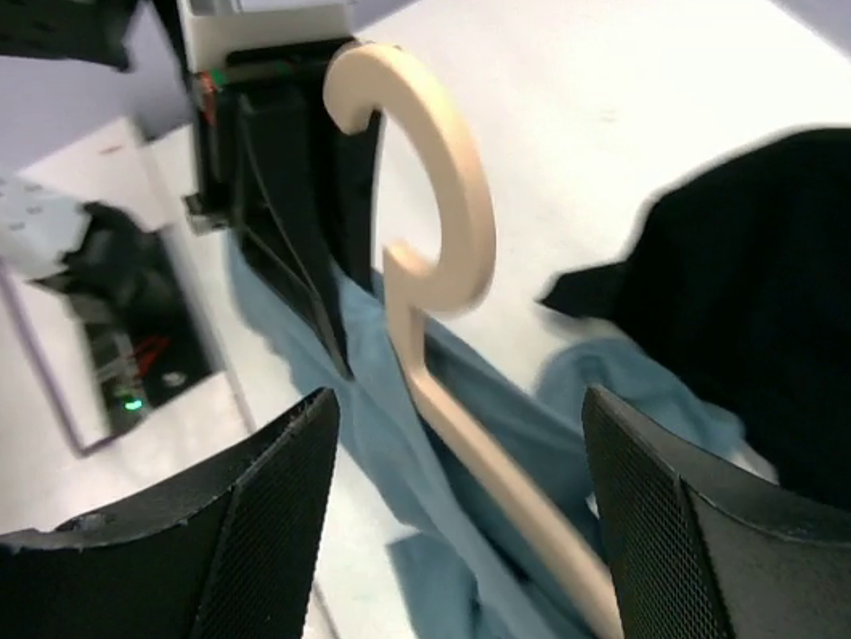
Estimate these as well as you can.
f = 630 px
The gripper's remaining advance to be level with the cloth at 797,281 is 16 centimeters.
The lateral move that lines the hand up with the cloth at 797,281 is 19 centimeters to the right.
